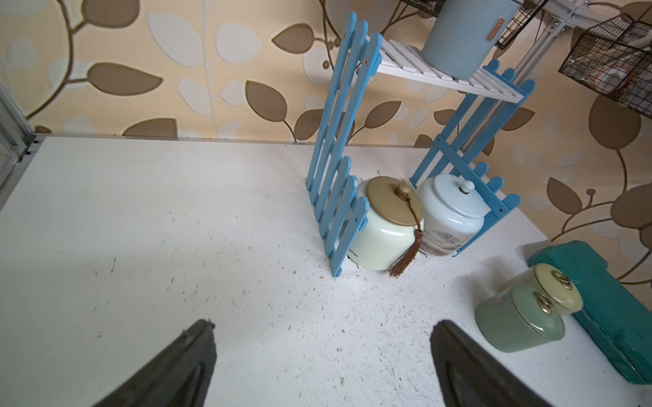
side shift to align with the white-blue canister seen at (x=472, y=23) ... 0.17 m to the right.
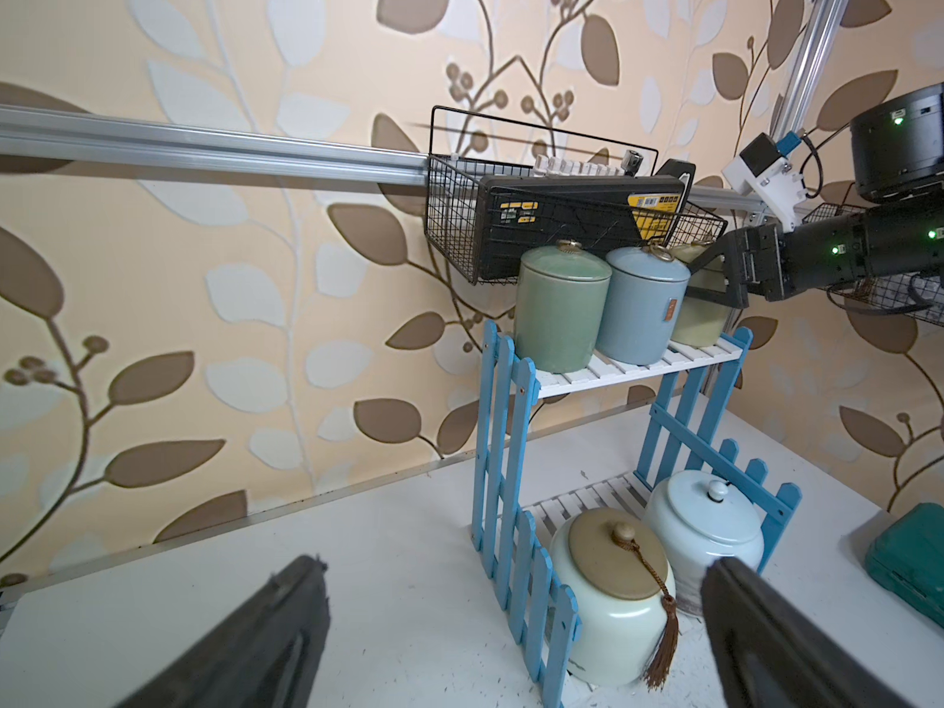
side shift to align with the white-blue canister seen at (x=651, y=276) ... 0.12 m to the right.
